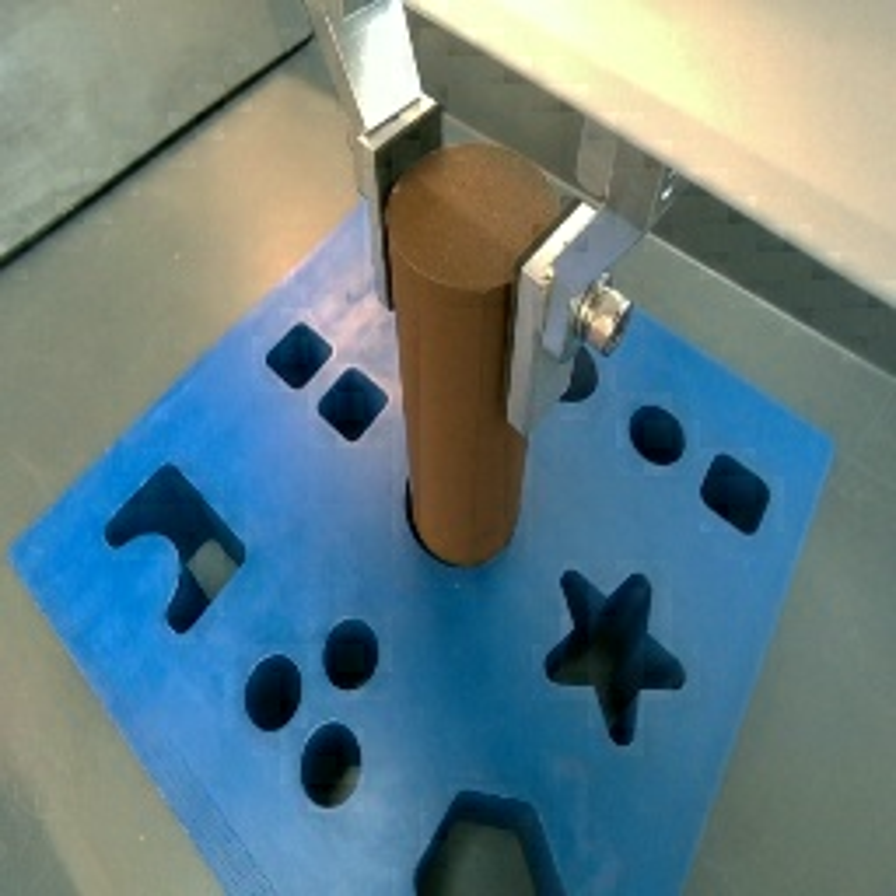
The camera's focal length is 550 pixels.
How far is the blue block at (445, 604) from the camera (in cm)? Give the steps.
True size ≈ 24.3 cm
Edges: (82, 479), (744, 708)
Apparent size = √((744 − 82)² + (708 − 479)²) = 700 px
Distance from the camera = focal length × true size / apparent size = 550 × 24.3 / 700 = 19.1 cm
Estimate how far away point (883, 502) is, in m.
0.261
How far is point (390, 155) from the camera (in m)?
0.127
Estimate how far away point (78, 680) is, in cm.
22.6
